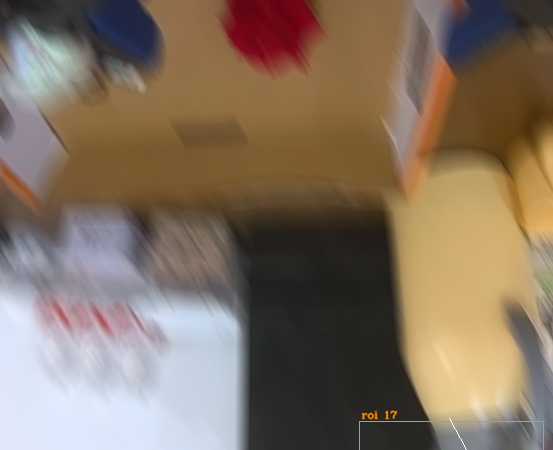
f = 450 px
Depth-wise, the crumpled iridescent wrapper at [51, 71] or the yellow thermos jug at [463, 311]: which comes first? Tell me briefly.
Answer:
Looks like the crumpled iridescent wrapper.
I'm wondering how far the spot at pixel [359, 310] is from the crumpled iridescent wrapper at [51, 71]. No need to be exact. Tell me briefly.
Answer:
It's about 16 in.
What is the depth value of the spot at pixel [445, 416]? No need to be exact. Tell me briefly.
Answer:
It's about 14 in away.
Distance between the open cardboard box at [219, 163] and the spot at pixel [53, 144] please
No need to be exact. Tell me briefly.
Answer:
Around 6 in.
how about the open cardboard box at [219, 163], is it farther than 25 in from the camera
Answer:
No.
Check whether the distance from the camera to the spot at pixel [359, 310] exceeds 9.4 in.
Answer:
Yes.
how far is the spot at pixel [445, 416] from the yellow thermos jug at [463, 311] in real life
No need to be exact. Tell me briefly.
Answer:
My estimate is 4 in.
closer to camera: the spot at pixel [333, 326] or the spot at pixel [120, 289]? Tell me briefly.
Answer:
The spot at pixel [333, 326] is closer.
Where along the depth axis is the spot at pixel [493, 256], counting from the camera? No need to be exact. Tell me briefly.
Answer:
Around 15 in.
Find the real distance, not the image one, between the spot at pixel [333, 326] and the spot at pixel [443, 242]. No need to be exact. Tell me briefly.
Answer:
~7 in
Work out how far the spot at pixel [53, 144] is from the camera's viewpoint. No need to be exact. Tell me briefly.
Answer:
Roughly 15 in.
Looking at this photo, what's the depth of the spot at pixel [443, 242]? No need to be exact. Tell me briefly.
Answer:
It's about 15 in away.
